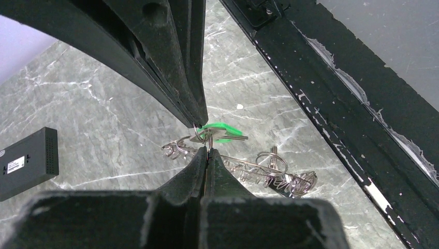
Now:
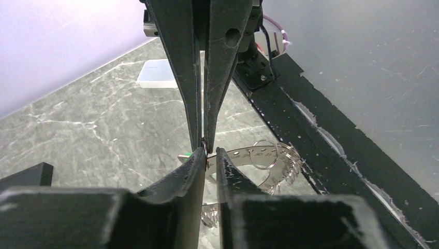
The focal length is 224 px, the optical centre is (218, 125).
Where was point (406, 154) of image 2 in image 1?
out of view
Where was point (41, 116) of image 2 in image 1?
[37, 79]
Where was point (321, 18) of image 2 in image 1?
out of view
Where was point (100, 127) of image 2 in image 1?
[95, 86]
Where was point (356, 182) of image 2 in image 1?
[380, 133]
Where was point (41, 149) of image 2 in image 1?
[43, 113]
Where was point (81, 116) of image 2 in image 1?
[74, 75]
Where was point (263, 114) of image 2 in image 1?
[269, 58]
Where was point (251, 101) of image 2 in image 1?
[256, 42]
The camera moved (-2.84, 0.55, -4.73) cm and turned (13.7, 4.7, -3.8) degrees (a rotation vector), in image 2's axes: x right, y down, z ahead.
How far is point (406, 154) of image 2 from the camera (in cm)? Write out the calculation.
In image 1: out of view, so can't triangulate
Depth ≈ 32.9 cm
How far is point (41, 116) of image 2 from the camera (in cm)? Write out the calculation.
In image 1: (37, 79)
Lens distortion: small
With the camera's turn undone = (37, 79) rotated by (-13.7, -4.7, 3.8) degrees = (12, 119)
Shift in x = 12 - 41 = -29 px
Pixels from centre = 12 - 218 = -206 px
Depth = (focal length * move right - pixels from centre * move ahead) / shift = (224 * (-2.84) - (-206) * (-4.73)) / (-29) = (-636.16 - 974.38) / (-29) = -1610.54 / (-29) = 55.5 cm
